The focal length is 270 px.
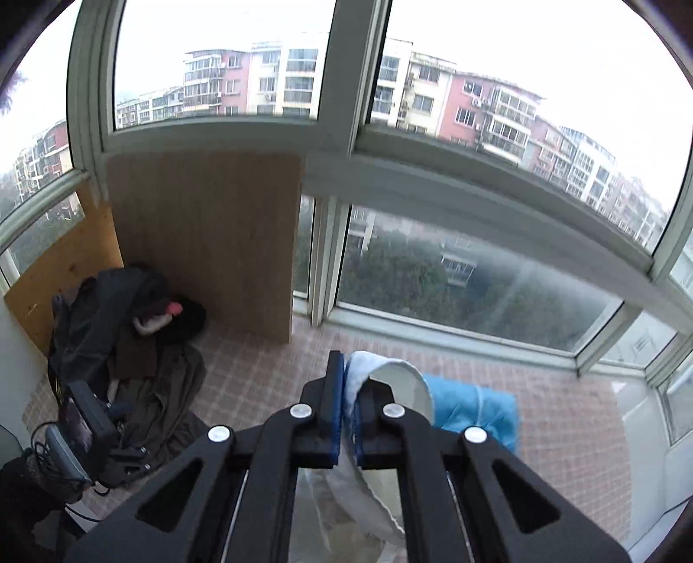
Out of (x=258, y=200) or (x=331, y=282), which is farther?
(x=331, y=282)

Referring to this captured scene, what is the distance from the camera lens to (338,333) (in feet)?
2.353

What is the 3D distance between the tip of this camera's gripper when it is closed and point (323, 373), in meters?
0.526

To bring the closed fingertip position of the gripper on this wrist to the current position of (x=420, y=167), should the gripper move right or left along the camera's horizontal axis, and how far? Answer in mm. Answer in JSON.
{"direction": "right", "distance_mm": 125}

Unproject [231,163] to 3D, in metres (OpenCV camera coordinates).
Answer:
(-0.198, -0.213, 0.390)

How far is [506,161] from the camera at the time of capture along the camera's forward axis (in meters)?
0.399

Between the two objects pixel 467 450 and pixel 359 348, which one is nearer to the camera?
pixel 467 450

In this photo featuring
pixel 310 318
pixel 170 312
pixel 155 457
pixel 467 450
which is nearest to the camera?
pixel 467 450

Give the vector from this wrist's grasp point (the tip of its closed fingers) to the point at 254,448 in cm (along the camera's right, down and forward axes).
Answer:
(-2.9, 1.1, -6.3)

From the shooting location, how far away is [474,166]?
401 millimetres

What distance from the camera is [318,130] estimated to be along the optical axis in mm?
375

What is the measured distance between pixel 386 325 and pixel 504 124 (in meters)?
0.580

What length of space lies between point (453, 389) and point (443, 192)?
1.451 ft

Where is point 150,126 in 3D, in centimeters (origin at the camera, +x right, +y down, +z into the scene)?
(-45.6, -37.5, 40.3)

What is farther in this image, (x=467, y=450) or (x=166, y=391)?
(x=166, y=391)

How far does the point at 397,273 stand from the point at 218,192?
439mm

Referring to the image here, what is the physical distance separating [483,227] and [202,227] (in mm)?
534

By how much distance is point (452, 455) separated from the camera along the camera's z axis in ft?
0.210

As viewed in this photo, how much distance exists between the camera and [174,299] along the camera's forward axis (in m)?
0.585

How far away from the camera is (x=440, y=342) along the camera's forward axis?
71.6 centimetres

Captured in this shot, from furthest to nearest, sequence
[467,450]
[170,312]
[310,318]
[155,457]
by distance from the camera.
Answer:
[310,318], [170,312], [155,457], [467,450]

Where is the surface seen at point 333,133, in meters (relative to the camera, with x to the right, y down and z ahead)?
(-0.023, -0.247, 0.376)

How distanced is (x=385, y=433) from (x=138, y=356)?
1.951 ft

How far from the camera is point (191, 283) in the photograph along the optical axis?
55.4 cm

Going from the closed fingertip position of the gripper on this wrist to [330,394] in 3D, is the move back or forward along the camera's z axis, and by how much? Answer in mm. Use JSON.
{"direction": "back", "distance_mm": 33}

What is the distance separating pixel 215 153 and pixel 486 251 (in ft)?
1.932

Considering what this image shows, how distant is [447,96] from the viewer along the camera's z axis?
35.1cm
